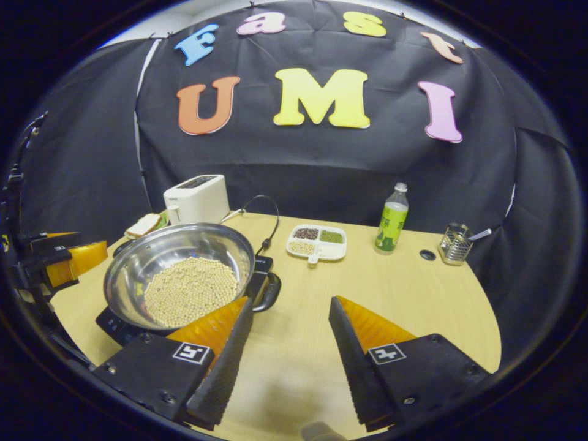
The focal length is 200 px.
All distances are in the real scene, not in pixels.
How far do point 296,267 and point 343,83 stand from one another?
2.391 ft

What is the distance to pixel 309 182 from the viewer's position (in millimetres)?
720

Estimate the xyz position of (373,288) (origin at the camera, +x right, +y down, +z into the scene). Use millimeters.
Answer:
(176, 169, 383)

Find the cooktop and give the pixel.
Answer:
(124, 327)

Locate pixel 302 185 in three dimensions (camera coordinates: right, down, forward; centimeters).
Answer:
(3.2, -15.1, 72.8)

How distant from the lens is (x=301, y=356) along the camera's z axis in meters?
0.237

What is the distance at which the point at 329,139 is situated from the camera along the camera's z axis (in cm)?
64.0

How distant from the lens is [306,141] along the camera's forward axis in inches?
25.72

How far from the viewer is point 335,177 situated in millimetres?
698

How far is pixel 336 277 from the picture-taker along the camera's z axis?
421 mm

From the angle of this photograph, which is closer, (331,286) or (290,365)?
(290,365)

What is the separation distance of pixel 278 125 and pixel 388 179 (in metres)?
0.463

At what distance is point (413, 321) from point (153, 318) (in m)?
0.452

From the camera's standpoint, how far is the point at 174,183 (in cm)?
78.0

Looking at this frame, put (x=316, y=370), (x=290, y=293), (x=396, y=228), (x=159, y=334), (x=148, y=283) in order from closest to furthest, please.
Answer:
1. (x=159, y=334)
2. (x=316, y=370)
3. (x=148, y=283)
4. (x=290, y=293)
5. (x=396, y=228)

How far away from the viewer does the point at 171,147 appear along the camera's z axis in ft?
2.294

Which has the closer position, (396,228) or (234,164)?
(396,228)

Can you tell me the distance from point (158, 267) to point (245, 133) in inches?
23.67
